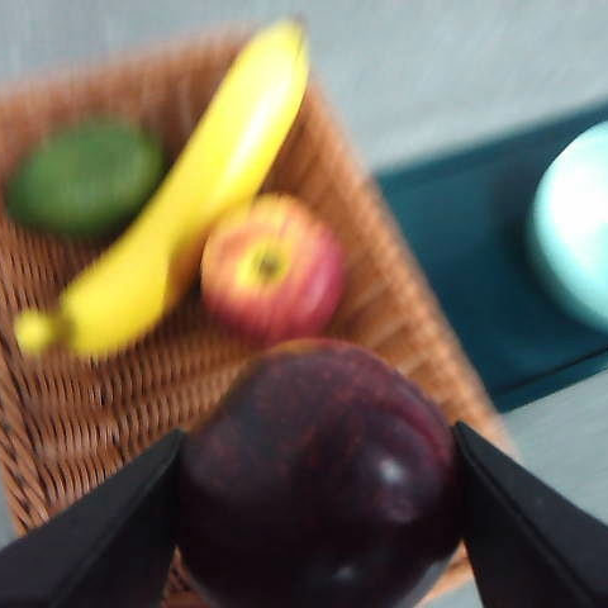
[INFO] range to the red apple seen at (274, 266): 26 cm
[INFO] the green fruit seen at (84, 177) width: 6 cm
[INFO] the plum seen at (318, 476)–the green fruit seen at (84, 177) distance: 24 cm
[INFO] closer to camera (the green fruit seen at (84, 177) vs the plum seen at (318, 476)): The plum
[INFO] camera depth of the yellow banana seen at (180, 217): 29 cm
